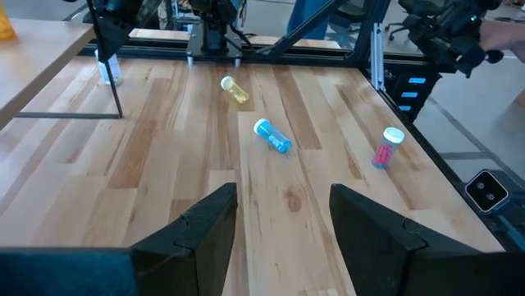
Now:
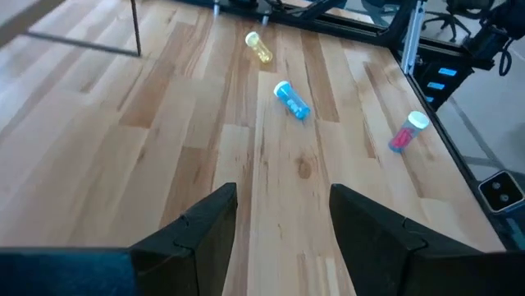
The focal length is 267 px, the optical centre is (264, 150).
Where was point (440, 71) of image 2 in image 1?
[410, 81]
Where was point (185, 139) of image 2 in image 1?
[174, 192]
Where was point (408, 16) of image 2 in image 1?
[369, 38]
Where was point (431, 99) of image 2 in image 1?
[409, 107]
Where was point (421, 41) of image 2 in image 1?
[386, 57]
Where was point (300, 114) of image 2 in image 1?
[282, 148]
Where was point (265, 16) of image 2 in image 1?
[237, 58]
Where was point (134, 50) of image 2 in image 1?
[116, 113]
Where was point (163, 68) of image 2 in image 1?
[145, 125]
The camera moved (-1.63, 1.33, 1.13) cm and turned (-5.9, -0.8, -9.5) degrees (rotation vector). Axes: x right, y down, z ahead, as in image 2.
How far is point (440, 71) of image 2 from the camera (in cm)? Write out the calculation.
Match in image 1: (410, 81)
Lens distortion: small
With the camera's turn undone = (410, 81) rotated by (5.9, 0.8, 9.5) degrees = (431, 77)
Shift in x = 431 - 440 = -9 px, too small to triangulate
Estimated depth: about 67.7 cm
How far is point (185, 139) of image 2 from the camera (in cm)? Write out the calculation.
Match in image 1: (174, 192)
Lens distortion: small
With the camera's turn undone = (174, 192) rotated by (5.9, 0.8, 9.5) degrees = (175, 149)
Shift in x = 175 - 185 = -10 px
Pixels from centre = 175 - 264 = -89 px
Depth = (focal length * move right - pixels from centre * move ahead) / shift = (267 * (-1.63) - (-89) * 1.13) / (-10) = (-435.21 - (-100.57)) / (-10) = -334.64 / (-10) = 33.5 cm
